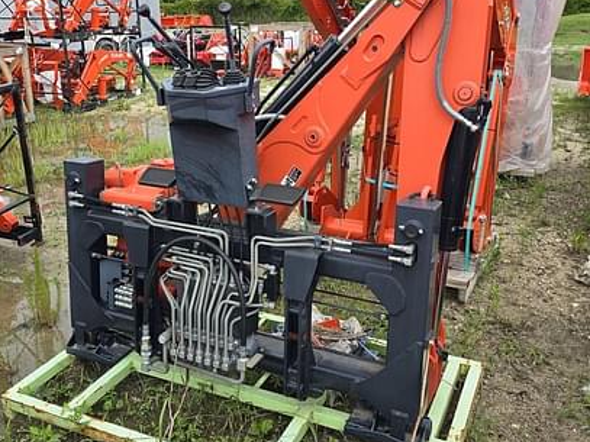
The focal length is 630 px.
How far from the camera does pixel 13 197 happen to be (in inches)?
243

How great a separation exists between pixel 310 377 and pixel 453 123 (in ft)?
4.21

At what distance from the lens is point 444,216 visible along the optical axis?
2791mm

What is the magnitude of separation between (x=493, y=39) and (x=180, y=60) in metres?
1.96

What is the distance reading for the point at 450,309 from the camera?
4225 millimetres

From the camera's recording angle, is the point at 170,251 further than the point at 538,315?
No

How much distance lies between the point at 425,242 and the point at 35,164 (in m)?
6.12

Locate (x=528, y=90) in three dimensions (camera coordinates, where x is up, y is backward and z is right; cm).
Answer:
(135, -665, 239)

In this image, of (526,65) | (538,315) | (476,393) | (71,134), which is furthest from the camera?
(71,134)

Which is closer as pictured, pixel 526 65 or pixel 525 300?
pixel 525 300

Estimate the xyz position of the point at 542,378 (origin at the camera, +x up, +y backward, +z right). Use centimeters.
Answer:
(-84, -351, 131)

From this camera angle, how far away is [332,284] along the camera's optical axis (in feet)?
14.9

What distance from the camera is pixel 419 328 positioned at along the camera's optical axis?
259 centimetres

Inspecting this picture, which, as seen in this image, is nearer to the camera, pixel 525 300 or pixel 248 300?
pixel 248 300

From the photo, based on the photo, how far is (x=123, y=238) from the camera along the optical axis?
3.08 metres

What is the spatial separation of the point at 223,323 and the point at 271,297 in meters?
0.34

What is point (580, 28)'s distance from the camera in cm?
2302

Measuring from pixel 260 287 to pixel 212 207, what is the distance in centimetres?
45

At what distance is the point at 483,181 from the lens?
4.35m

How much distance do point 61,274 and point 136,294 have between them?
5.98ft

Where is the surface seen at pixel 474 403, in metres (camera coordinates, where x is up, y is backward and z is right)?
(-0.87, -3.13, 0.85)

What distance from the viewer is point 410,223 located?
249 centimetres

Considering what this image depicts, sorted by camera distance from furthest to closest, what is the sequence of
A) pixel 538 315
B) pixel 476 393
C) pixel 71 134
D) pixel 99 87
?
1. pixel 99 87
2. pixel 71 134
3. pixel 538 315
4. pixel 476 393
